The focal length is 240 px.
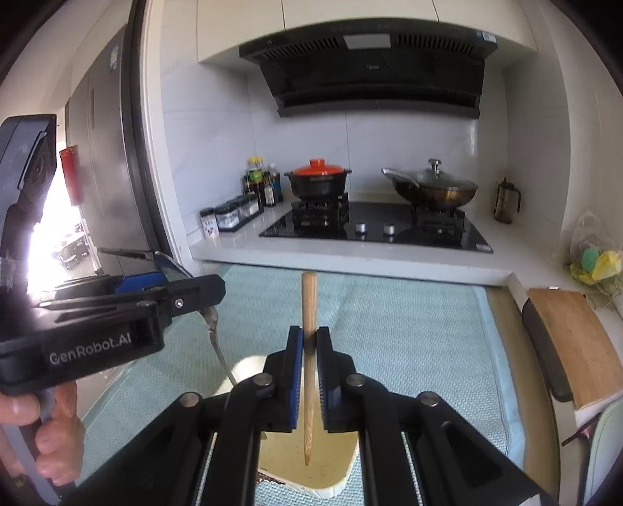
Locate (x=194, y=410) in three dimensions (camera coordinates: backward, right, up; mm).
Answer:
(-62, -37, -46)

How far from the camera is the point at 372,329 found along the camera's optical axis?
0.46 meters

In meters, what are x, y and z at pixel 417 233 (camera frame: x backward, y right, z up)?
(-0.700, 0.351, 0.115)

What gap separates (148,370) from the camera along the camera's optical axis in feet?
1.30

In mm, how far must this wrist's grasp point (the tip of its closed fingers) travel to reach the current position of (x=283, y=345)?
351

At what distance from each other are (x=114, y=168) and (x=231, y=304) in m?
0.79

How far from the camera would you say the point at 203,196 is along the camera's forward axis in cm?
84.2

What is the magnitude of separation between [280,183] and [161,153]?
650 mm

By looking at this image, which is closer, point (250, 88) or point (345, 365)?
point (345, 365)

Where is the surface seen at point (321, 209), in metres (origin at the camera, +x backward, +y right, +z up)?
(-0.854, 0.050, 0.219)

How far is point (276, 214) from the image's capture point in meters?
1.00

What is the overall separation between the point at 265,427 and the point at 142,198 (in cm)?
89.3

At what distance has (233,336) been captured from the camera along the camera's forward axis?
0.48 metres

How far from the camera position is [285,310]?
54.6cm

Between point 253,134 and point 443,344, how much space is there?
1.23 m

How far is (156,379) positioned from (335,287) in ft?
1.55

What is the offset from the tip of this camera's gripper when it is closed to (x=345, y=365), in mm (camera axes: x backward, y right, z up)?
(35, 15, -4)

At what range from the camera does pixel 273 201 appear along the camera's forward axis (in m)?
1.12

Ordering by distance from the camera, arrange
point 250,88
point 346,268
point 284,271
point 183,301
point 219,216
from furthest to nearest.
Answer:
1. point 250,88
2. point 219,216
3. point 284,271
4. point 346,268
5. point 183,301

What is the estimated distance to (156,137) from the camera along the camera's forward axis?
563 millimetres

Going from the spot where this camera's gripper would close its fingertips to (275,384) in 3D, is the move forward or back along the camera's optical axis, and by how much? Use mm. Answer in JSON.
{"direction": "back", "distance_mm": 50}

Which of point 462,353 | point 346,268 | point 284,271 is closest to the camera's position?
point 462,353

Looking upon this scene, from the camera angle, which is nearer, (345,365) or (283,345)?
(345,365)

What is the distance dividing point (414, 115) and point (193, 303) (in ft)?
3.66

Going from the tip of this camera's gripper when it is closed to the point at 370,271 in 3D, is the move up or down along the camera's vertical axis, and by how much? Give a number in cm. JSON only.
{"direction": "up", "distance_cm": 3.0}

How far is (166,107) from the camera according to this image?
56.3cm
